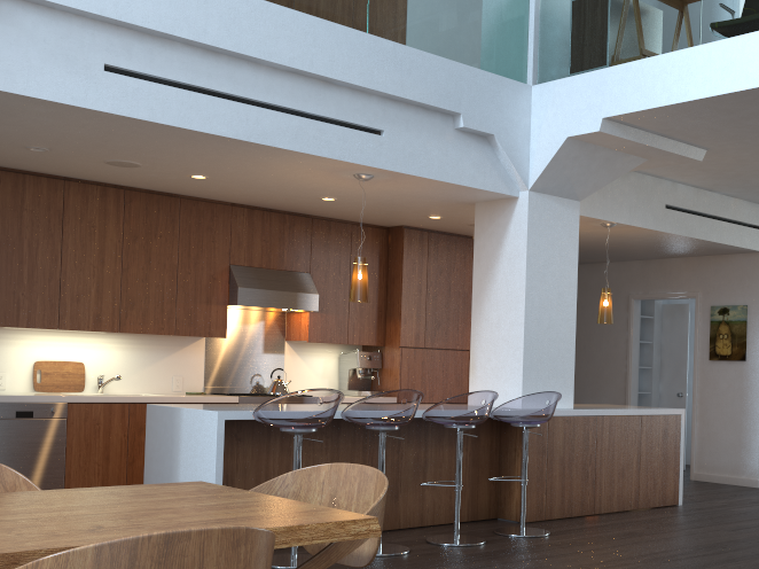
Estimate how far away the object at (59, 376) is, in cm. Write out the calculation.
Edges: (33, 376), (85, 376)
True size ~ 41.0 cm
Size in pixels = 85 - 33 = 52 px
Focal length ~ 1020 px
Distance from the camera = focal length * true size / size in pixels = 1020 * 41.0 / 52 = 804.2 cm
